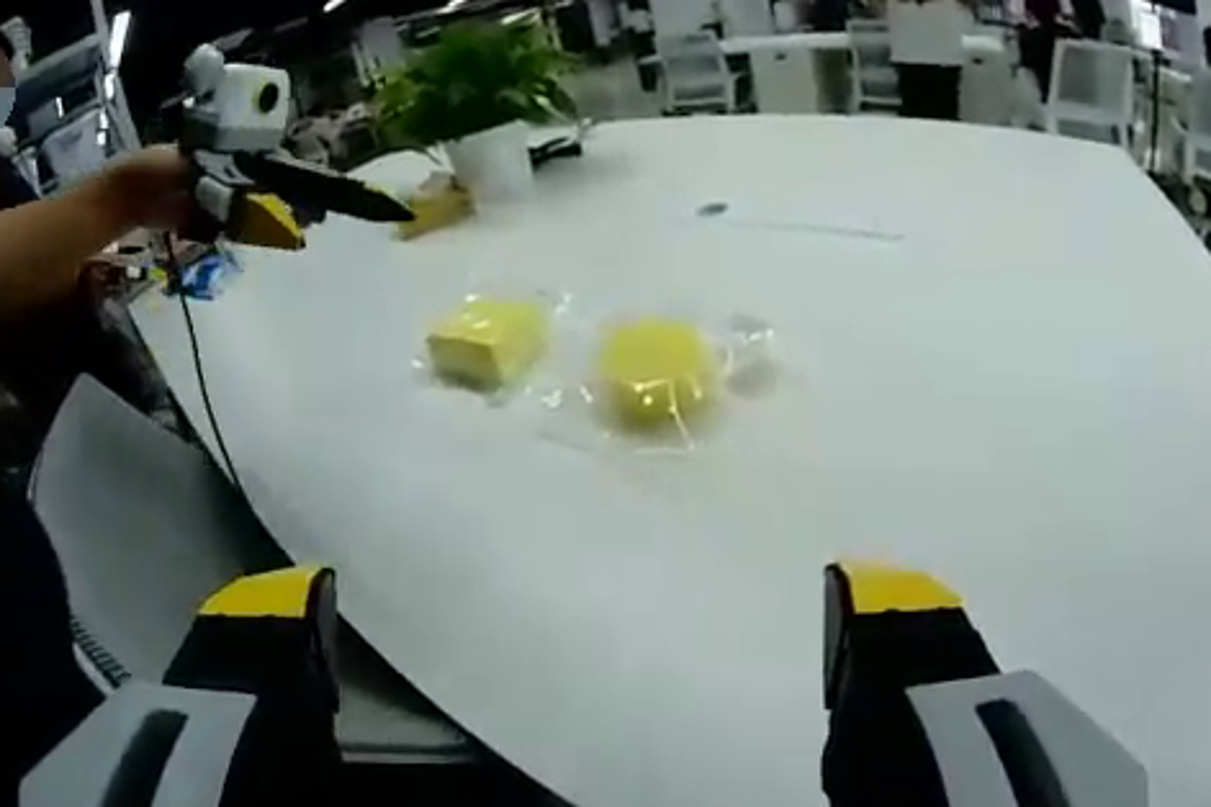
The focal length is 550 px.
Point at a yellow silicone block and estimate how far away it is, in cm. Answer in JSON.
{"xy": [484, 343], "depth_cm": 43.0}
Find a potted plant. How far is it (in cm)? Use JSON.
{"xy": [466, 93], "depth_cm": 81.4}
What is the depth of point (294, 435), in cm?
45.6
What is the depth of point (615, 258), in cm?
60.7
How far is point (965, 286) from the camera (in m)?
0.393
